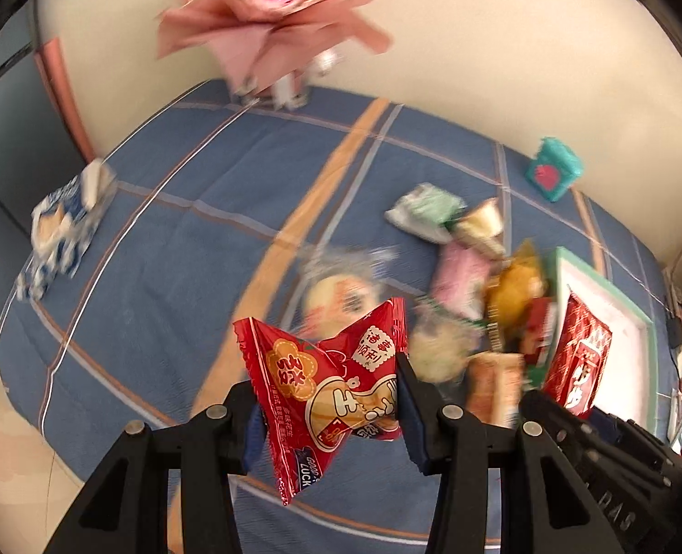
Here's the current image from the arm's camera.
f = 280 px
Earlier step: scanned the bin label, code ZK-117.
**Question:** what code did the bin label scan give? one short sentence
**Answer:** The bin label code was ZK-117.

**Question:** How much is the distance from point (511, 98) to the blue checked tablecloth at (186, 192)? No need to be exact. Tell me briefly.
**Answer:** Just about 0.60 m.

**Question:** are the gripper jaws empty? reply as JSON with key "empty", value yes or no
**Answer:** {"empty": "no"}

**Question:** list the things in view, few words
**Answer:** gripper, snack packets, tablecloth, green-rimmed white tray, pink wrapping

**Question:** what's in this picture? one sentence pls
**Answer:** A black gripper holds a red snack packet over a blue checked tablecloth scattered with other wrapped snacks, with a pink-wrapped item at the back.

